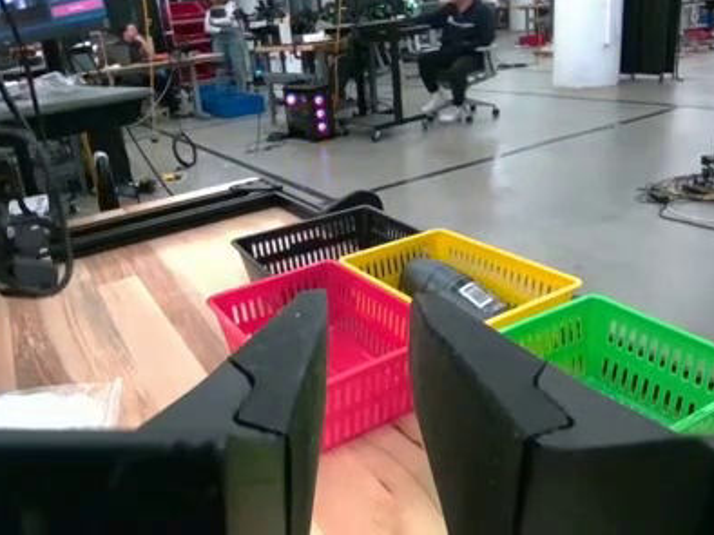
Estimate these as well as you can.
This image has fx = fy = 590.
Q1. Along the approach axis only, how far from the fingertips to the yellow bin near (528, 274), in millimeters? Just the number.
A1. 307

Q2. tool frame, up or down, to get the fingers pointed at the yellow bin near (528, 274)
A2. down

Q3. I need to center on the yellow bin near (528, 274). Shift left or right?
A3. right

